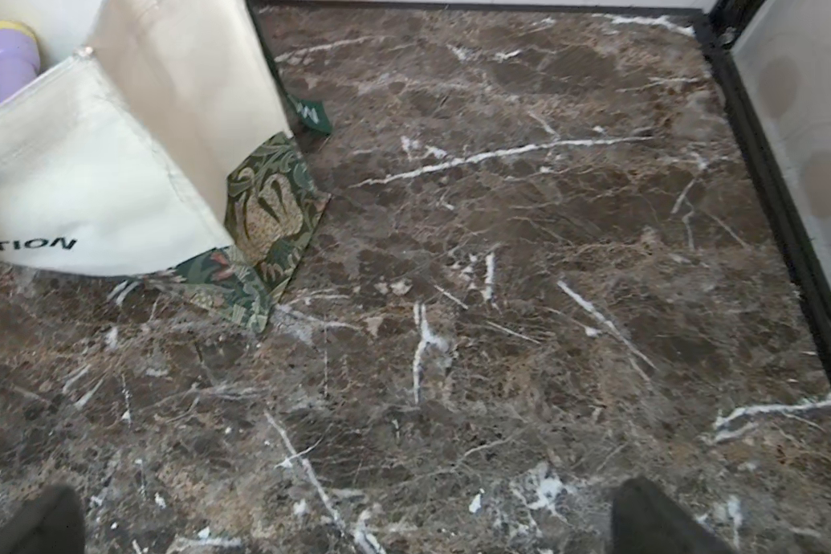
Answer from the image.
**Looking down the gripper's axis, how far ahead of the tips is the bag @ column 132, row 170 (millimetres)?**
192

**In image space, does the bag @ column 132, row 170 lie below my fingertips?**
no

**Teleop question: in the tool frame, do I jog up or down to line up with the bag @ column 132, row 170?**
down

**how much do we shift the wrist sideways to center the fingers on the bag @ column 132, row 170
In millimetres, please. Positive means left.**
112

